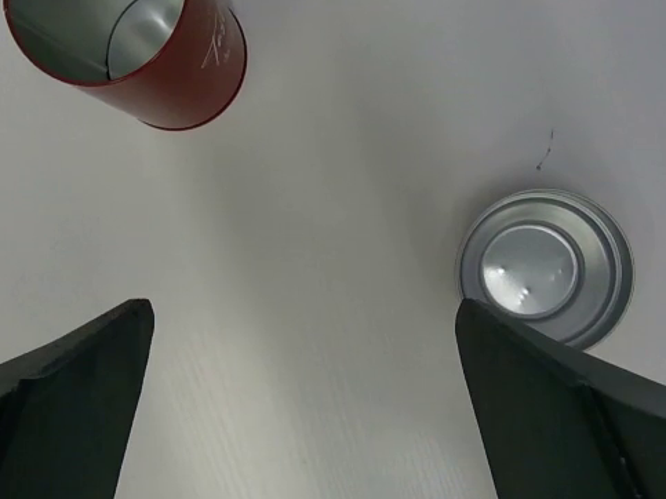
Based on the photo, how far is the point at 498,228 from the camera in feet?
0.984

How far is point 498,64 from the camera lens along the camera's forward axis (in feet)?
0.992

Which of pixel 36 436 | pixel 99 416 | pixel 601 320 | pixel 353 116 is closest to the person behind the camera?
pixel 36 436

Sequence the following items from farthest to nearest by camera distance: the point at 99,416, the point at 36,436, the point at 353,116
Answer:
the point at 353,116 → the point at 99,416 → the point at 36,436

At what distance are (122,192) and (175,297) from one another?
0.236ft

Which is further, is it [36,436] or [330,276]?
[330,276]

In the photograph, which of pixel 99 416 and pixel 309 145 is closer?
pixel 99 416

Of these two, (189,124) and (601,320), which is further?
(189,124)

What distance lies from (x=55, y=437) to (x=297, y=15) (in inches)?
10.92

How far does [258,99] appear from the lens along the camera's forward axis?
31.4cm

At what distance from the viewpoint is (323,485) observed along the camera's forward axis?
31.7 centimetres

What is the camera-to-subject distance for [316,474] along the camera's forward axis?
0.317 metres

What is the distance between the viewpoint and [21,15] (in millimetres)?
231

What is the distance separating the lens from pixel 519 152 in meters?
0.303

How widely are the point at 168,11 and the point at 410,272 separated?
21.1 centimetres

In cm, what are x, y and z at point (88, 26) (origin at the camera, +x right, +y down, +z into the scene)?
(-13.5, -12.3, 28.9)

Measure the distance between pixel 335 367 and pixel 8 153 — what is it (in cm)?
24.3

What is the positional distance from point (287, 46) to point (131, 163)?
0.384 feet

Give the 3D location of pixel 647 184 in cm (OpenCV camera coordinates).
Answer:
(17.0, -3.6, 29.8)

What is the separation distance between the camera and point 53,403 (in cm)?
9.2

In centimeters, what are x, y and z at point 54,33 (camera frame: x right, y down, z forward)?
(-13.7, -10.6, 25.6)

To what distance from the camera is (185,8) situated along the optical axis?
0.220m

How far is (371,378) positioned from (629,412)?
24.4 centimetres
